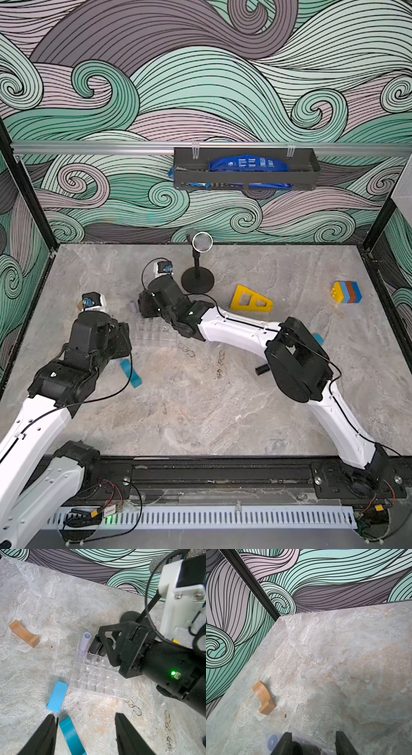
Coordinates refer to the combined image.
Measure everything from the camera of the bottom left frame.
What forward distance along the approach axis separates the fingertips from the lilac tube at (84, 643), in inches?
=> 6.4in
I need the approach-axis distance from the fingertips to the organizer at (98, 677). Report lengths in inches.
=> 7.3in
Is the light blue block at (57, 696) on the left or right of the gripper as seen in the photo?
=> left
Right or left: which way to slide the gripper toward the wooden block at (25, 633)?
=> left
